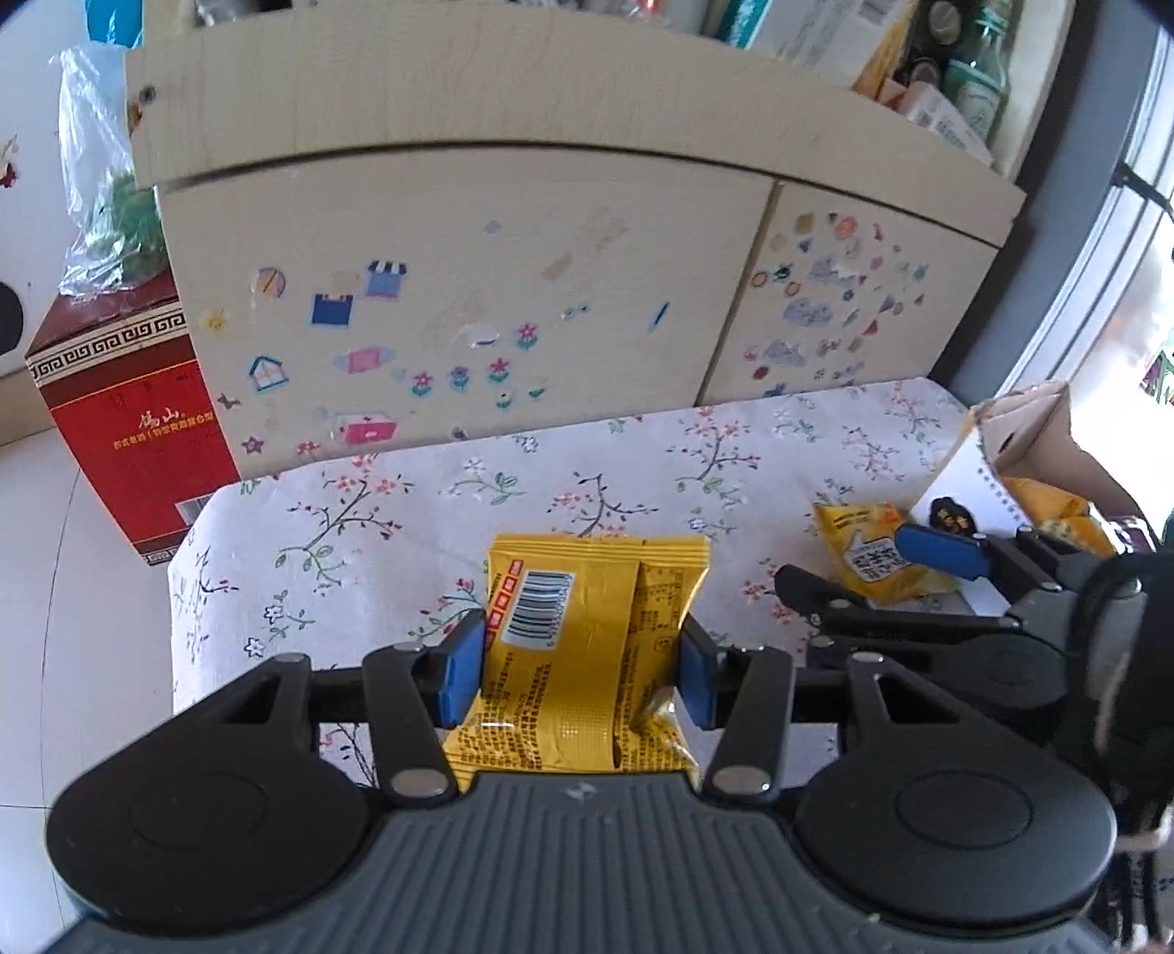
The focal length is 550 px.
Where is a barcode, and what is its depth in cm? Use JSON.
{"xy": [536, 617], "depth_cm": 13.9}
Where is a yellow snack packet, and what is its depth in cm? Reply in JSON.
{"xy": [858, 534], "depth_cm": 24.8}
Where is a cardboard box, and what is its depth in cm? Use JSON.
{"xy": [177, 465], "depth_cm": 40.0}
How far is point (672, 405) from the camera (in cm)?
31.9
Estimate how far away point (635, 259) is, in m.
0.233
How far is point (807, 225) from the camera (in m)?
0.246
